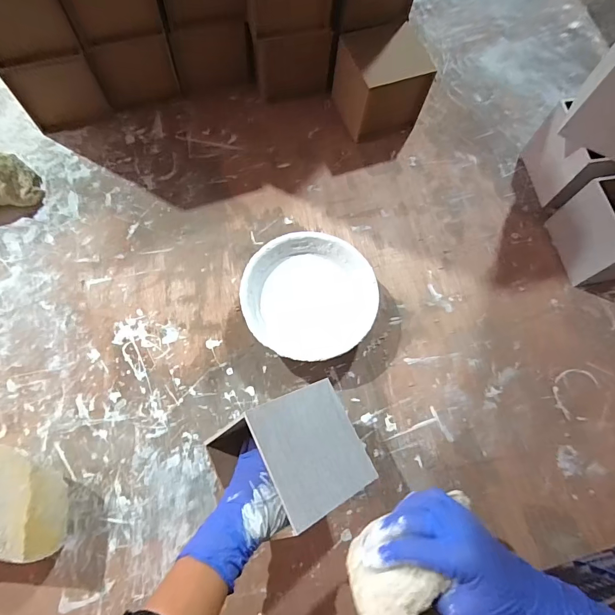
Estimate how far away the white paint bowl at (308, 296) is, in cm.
52.2
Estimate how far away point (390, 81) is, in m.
0.566
